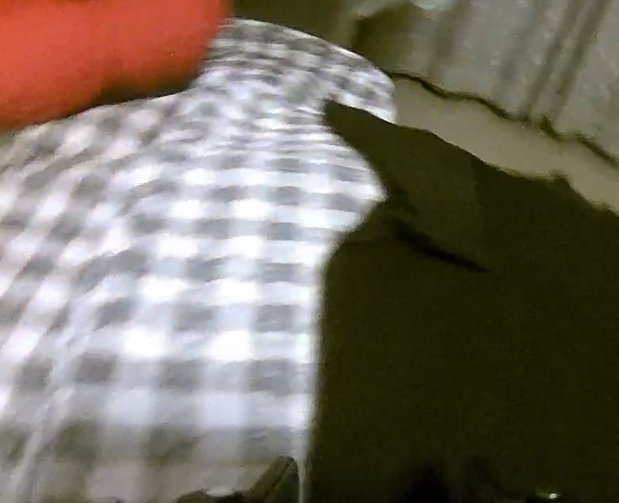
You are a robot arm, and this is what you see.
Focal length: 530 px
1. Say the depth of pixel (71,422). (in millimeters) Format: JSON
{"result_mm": 162}
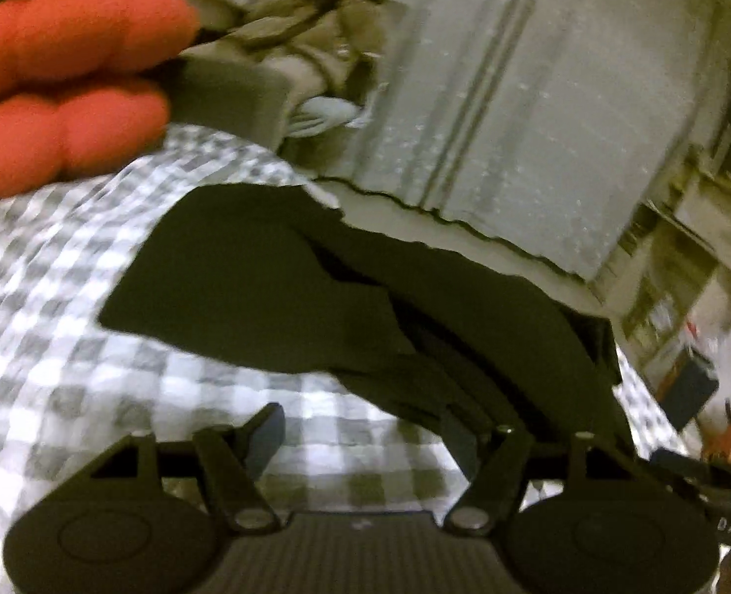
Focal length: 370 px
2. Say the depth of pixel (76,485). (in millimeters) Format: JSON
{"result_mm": 55}
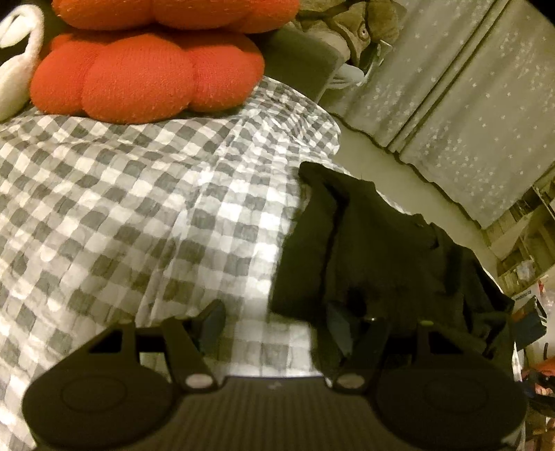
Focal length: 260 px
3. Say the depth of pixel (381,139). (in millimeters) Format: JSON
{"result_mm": 1544}
